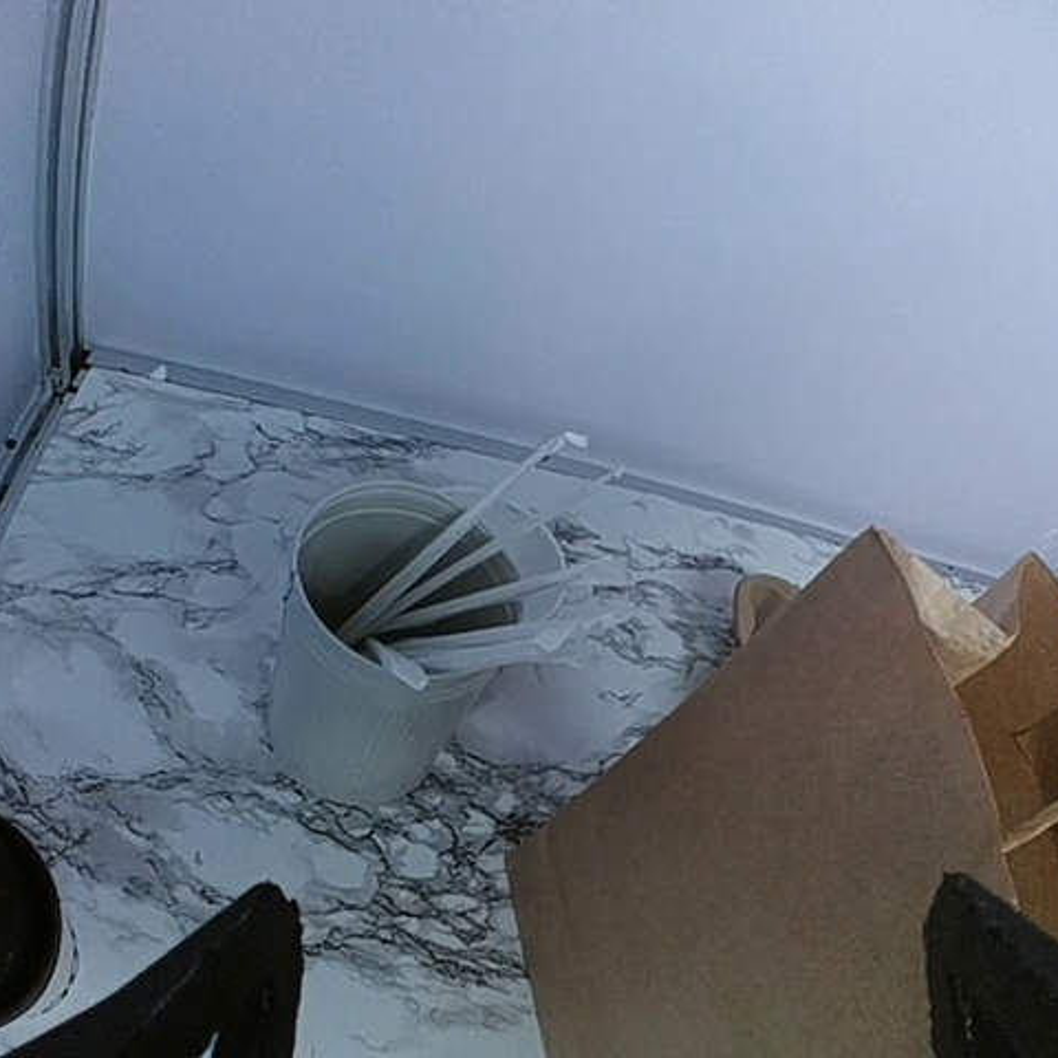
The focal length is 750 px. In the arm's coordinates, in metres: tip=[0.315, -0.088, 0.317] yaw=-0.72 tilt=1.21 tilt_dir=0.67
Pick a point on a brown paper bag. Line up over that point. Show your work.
Brown paper bag: pixel (726, 902)
Going straight down, the gripper lands at: (343, 1034)
Error right in the picture ≈ 0.095 m
Error up in the picture ≈ 0.041 m
Picture right, in the arm's axes = (cos(yaw), sin(yaw)) = (cos(-0.72), sin(-0.72)) = (0.752, -0.659)
Picture up, in the arm's axes = (-sin(yaw), cos(yaw)) = (0.659, 0.752)
Move = error right * picture right + error up * picture up = 0.095 * (0.752, -0.659) + 0.041 * (0.659, 0.752) = (0.098, -0.032) m
Goal = tip + move = (0.315, -0.088) + (0.098, -0.032) = (0.413, -0.120) m
Distance to move = sqrt(0.098^2 + (-0.032)^2) = 0.103 m
Lined up already (within 0.02 m)? 0.103 >= 0.02, so no
